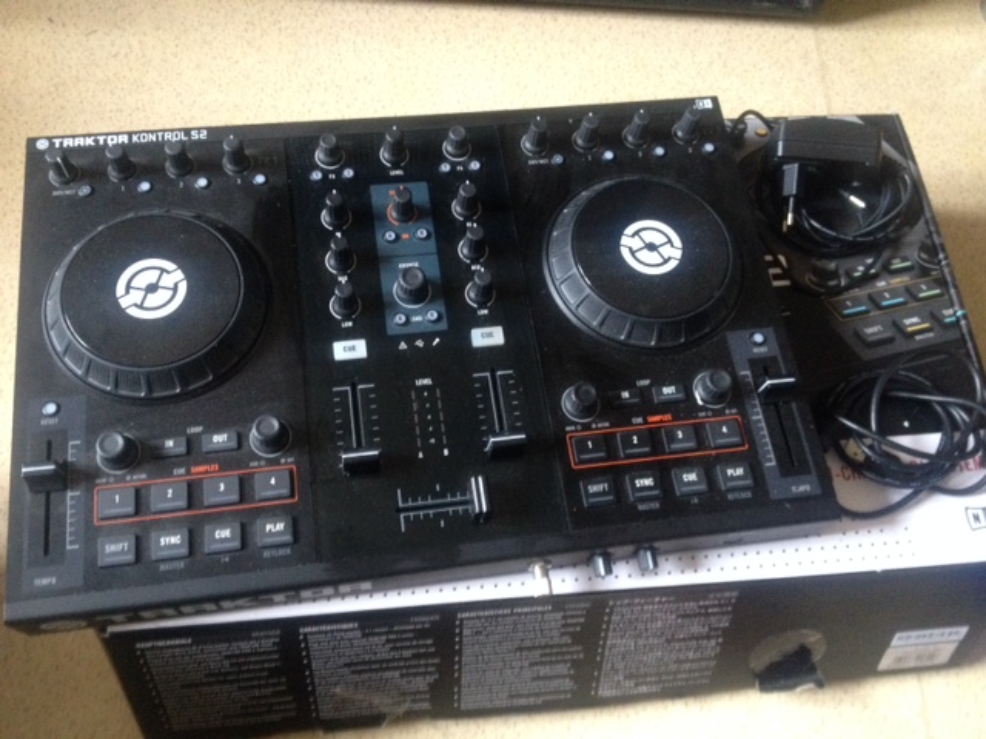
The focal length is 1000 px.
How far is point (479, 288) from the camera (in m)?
0.586
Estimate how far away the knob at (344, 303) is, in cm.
58.2
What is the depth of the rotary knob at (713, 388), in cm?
57.4
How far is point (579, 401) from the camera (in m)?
0.555
